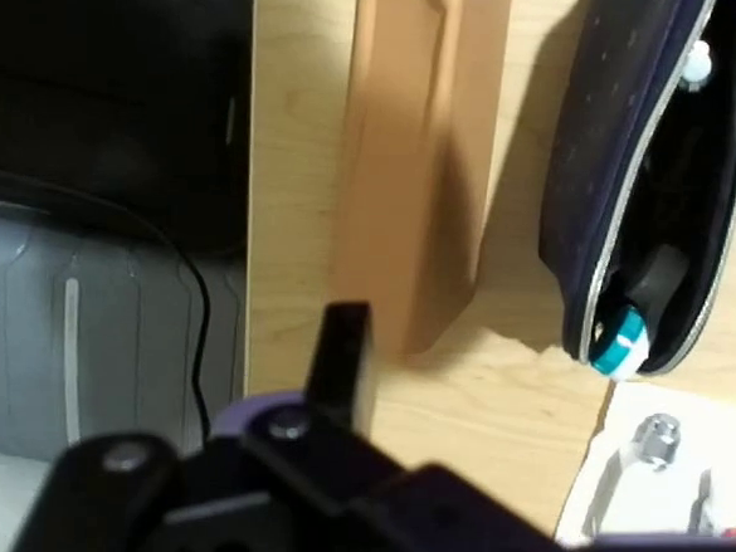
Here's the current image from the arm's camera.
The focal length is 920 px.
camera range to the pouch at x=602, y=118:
32.9 cm
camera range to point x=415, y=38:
36.6 cm
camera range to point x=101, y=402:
118.3 cm
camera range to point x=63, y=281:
112.9 cm
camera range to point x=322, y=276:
46.8 cm
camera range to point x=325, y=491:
10.3 cm
